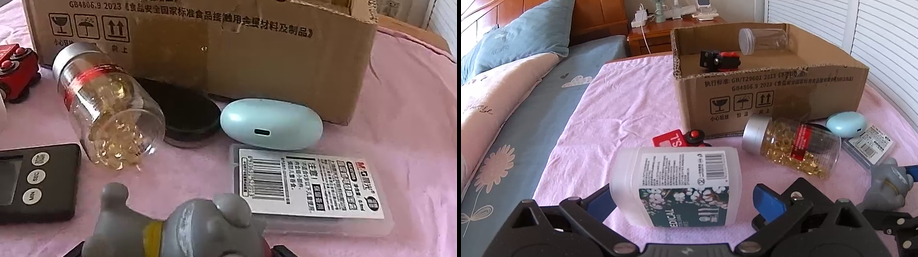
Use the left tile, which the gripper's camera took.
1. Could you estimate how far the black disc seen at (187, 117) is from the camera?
217 millimeters.
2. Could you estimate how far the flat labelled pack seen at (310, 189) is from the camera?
180 millimeters.
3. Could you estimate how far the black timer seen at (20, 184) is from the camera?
182 millimeters.
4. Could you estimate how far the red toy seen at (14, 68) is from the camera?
239 millimeters.
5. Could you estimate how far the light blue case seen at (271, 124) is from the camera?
184 millimeters.
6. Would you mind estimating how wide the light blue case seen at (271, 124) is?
26 millimeters.
